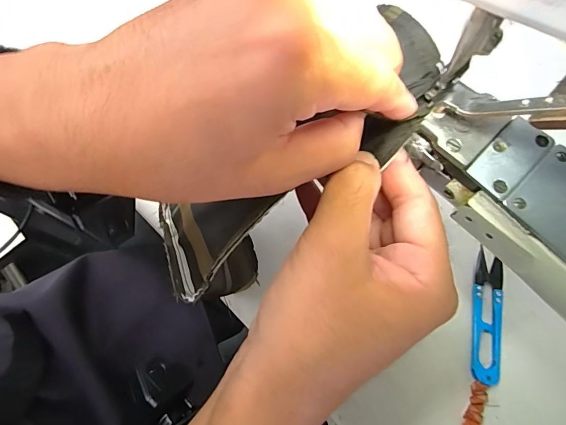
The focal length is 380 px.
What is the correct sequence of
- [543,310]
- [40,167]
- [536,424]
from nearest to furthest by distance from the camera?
[40,167], [536,424], [543,310]

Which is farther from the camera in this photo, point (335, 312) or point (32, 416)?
point (32, 416)

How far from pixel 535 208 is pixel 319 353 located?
119 mm

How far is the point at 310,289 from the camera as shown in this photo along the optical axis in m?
0.15

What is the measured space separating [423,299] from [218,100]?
0.363ft

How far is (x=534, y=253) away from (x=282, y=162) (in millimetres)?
128

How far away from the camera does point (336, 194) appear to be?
0.16 meters

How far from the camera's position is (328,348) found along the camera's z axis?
0.14 metres

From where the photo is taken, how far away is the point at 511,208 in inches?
6.87

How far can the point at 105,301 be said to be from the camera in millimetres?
393

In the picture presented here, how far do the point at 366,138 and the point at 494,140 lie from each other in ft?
0.20

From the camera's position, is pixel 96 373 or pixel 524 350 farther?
pixel 96 373

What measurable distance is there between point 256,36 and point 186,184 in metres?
0.05

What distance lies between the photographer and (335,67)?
11.4 centimetres

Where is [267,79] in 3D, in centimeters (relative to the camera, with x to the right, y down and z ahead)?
(-0.4, -3.7, 10.6)

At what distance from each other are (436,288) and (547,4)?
10.9cm

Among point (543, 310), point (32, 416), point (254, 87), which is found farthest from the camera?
point (32, 416)

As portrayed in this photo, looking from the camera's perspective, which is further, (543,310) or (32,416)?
(32,416)

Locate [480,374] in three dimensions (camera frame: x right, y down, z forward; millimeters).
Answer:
(138, 114, 266)

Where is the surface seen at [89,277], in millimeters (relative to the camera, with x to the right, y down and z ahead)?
(-204, 69, 399)

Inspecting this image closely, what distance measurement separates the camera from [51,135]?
12.6cm

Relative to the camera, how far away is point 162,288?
406mm

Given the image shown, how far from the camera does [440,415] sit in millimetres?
264
